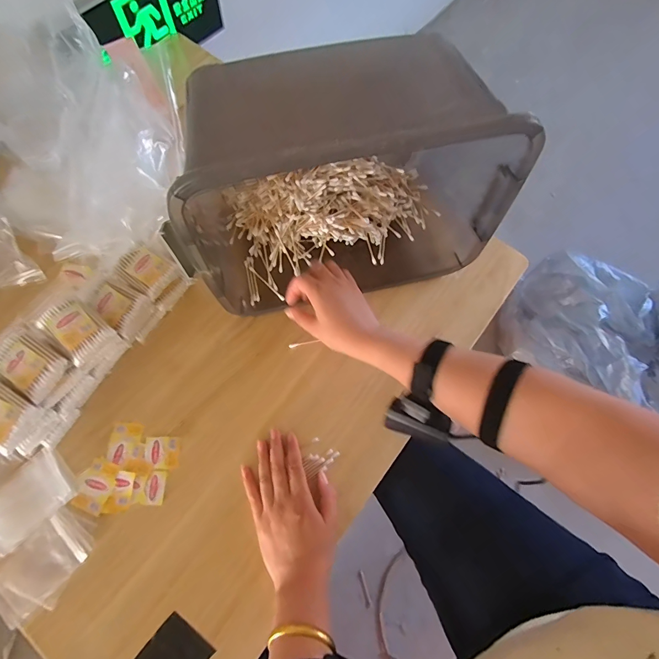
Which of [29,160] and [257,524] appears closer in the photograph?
[257,524]

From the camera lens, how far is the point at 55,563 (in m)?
0.428

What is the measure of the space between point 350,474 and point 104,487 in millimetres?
303

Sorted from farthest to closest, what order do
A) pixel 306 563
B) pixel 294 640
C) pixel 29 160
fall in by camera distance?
pixel 29 160 → pixel 306 563 → pixel 294 640

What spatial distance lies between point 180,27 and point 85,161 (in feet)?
1.330

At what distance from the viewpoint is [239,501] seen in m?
0.462

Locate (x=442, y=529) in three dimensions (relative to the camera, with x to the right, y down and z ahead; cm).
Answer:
(13.9, 24.6, 45.5)

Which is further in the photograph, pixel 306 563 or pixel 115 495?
pixel 115 495

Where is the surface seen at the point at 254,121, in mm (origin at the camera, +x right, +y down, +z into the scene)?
(-83, -232, 413)

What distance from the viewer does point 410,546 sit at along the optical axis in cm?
49.7

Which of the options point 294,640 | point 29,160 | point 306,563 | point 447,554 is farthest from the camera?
point 29,160

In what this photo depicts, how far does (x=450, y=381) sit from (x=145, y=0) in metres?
0.800

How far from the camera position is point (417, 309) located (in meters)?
0.535

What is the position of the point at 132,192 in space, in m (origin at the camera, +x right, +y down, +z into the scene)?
(-0.268, -0.186, 0.503)

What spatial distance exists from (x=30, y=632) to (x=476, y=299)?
664mm

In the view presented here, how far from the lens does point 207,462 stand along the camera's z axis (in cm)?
47.2

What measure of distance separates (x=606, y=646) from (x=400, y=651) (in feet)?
2.637

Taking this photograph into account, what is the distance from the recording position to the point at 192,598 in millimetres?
426

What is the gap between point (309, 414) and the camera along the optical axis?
49.2cm

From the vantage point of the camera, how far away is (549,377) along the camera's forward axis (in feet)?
1.016

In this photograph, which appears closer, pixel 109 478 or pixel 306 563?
pixel 306 563

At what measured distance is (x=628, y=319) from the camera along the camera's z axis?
93.1 centimetres

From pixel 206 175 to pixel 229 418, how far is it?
1.002ft
